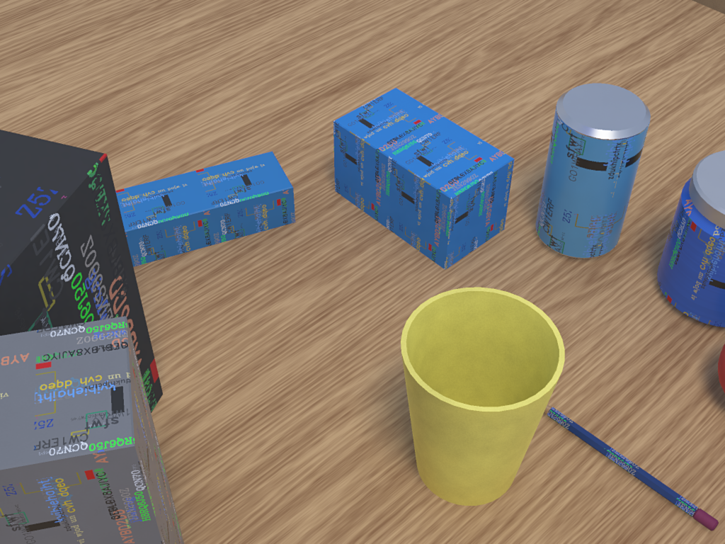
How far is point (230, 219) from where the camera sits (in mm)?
739

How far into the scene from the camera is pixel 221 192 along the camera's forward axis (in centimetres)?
73.8

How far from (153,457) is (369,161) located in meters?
0.349

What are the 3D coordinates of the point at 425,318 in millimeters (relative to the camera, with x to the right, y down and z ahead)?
(37, 27, 554)

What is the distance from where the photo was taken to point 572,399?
2.112 feet

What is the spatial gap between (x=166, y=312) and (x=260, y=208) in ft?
0.365

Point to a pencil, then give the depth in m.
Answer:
(633, 469), 0.597 m

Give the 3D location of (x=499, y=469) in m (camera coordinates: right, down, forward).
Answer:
(0.079, 0.114, 0.552)

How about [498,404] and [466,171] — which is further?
[466,171]

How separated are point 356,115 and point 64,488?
17.27 inches

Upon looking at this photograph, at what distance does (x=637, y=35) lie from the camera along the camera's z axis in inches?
38.30

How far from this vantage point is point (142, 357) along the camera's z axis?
1.971 ft

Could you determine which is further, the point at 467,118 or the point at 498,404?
the point at 467,118

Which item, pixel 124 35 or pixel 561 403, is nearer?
pixel 561 403

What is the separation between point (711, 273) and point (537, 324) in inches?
6.97

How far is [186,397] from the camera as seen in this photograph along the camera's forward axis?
0.644 meters

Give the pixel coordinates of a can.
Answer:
(590, 169)

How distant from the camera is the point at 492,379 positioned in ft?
1.957

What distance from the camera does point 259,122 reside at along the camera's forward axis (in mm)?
866
